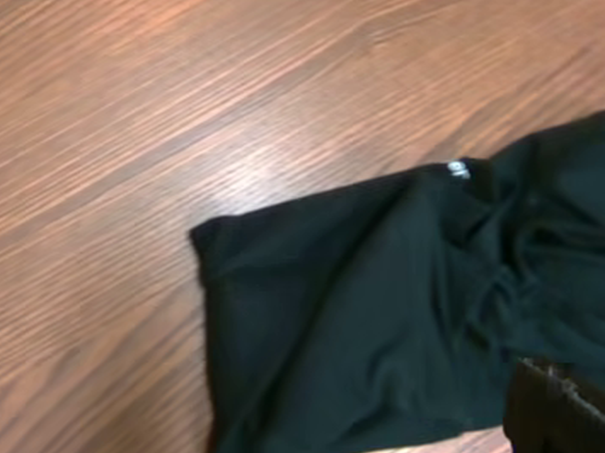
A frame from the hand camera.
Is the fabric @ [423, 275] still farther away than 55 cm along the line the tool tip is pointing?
Nope
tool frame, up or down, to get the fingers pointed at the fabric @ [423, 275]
Down
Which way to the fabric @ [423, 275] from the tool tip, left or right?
Right
